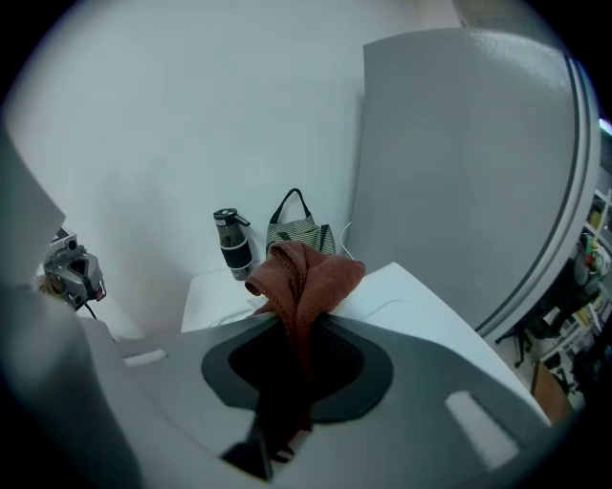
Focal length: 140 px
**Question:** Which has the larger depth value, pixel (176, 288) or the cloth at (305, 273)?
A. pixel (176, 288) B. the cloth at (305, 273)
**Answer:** A

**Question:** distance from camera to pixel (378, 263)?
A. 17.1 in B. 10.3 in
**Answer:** A

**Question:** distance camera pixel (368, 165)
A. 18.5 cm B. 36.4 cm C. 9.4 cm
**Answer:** B

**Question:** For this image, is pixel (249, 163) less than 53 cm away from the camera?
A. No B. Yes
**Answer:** B

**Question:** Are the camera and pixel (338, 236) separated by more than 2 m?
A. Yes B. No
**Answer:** B

